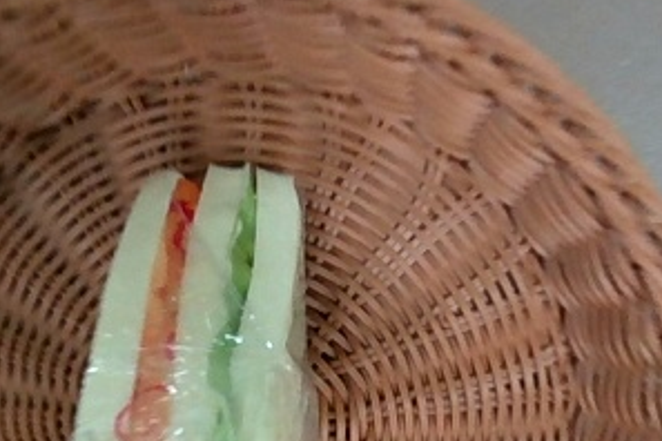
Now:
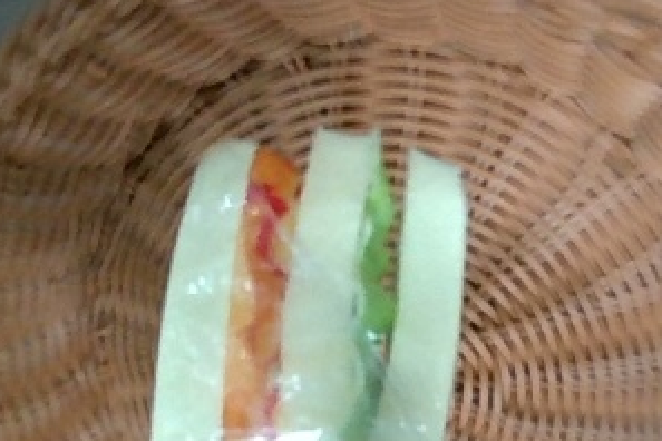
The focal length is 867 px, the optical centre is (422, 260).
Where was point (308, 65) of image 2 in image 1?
[144, 104]
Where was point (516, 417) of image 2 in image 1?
out of view
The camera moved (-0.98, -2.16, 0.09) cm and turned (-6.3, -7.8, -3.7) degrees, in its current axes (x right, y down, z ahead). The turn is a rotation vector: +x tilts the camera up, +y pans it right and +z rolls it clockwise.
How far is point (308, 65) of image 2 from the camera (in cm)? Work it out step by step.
Match in image 1: (144, 104)
Lens distortion: small
With the camera's turn undone = (144, 104) rotated by (6.3, 7.8, 3.7) degrees = (277, -4)
Parallax in y = -4 − 65 = -69 px
Pixels from centre = -4 − 260 = -264 px
Depth = (focal length × move down − pixels from centre × move ahead) ÷ parallax = (867 × (-2.16) − (-264) × 0.09) ÷ (-69) = (-1872.72 − (-23.76)) ÷ (-69) = -1848.96 ÷ (-69) = 26.8 cm
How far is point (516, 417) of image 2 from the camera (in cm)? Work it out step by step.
Match in image 1: out of view, so can't triangulate
Estimated depth ≈ 28.3 cm
